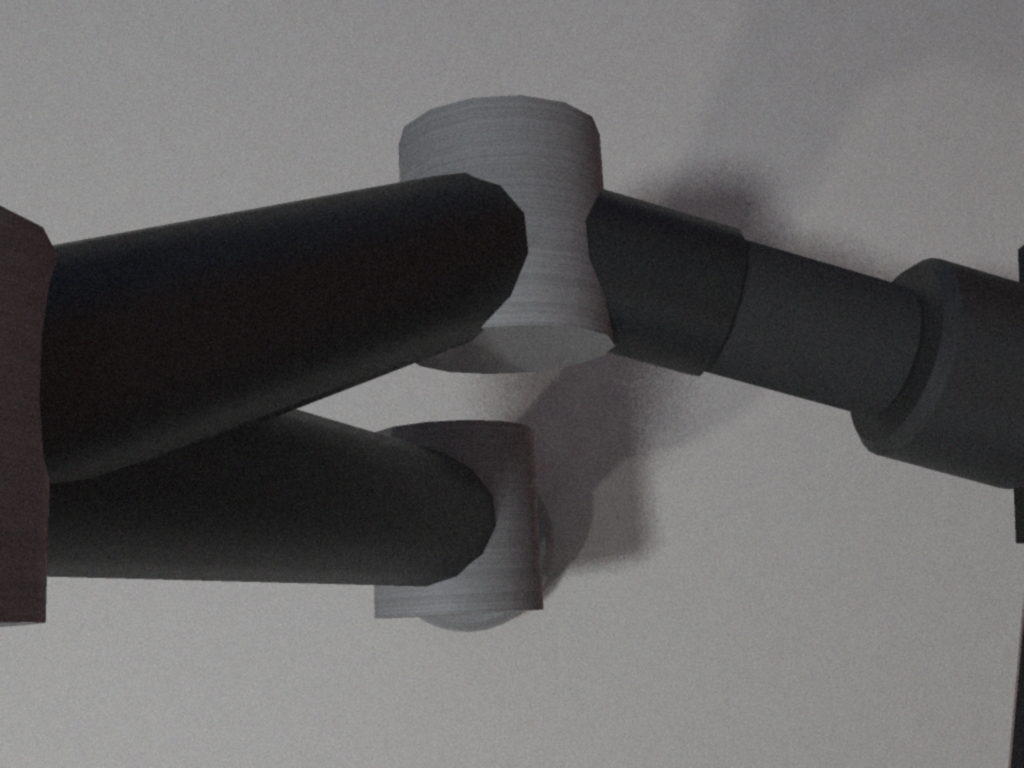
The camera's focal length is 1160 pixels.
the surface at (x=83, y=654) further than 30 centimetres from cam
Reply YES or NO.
YES
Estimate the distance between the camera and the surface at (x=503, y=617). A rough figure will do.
55 centimetres
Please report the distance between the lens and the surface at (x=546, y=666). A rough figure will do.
57 centimetres
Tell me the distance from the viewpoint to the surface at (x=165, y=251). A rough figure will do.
24 centimetres
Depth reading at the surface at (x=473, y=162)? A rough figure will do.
33 centimetres
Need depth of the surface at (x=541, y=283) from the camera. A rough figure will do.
33 centimetres
